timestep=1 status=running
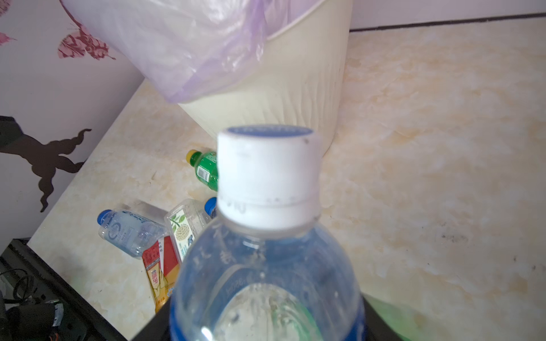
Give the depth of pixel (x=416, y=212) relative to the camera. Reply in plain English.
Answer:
Pixel (x=416, y=212) is at a depth of 0.268 metres.
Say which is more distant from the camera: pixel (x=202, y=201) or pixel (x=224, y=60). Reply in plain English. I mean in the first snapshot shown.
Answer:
Of the pair pixel (x=202, y=201) and pixel (x=224, y=60), the one farther out is pixel (x=202, y=201).
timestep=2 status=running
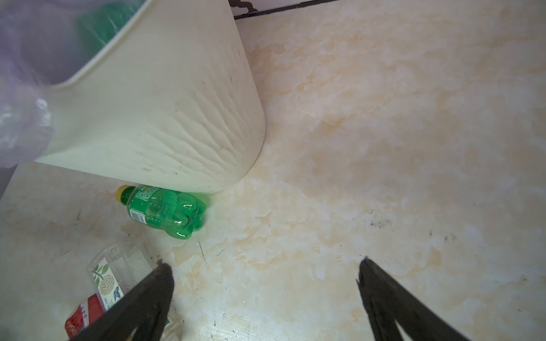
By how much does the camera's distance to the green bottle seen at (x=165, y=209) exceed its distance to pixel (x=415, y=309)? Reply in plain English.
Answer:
Relative to pixel (x=415, y=309), the green bottle seen at (x=165, y=209) is further back by 0.219 metres.
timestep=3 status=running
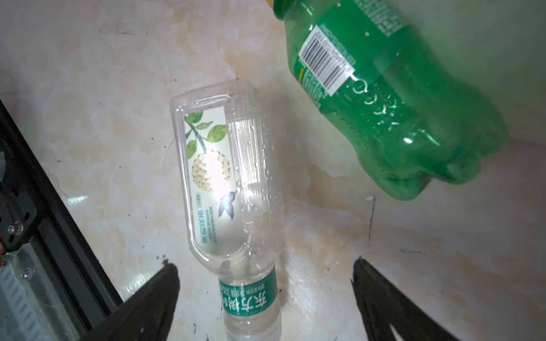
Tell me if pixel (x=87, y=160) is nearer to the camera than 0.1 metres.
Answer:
no
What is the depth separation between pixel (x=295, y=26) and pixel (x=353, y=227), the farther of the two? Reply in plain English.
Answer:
The difference in camera distance, pixel (x=353, y=227) minus pixel (x=295, y=26), is 0.031 metres.
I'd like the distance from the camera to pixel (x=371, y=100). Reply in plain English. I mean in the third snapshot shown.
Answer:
The range from the camera to pixel (x=371, y=100) is 0.095 metres.
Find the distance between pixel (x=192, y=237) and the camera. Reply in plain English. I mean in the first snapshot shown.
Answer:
The depth of pixel (x=192, y=237) is 0.288 metres.
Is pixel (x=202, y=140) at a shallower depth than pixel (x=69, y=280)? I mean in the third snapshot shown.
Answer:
yes
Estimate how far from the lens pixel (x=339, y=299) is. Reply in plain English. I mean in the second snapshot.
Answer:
Relative to the camera, pixel (x=339, y=299) sits at a depth of 0.237 metres.
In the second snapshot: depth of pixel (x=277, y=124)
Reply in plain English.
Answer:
From where the picture was taken, pixel (x=277, y=124) is about 0.337 metres away.
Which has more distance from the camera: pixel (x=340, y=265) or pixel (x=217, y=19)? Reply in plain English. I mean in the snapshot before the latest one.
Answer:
Of pixel (x=217, y=19) and pixel (x=340, y=265), the one with the larger depth is pixel (x=340, y=265).
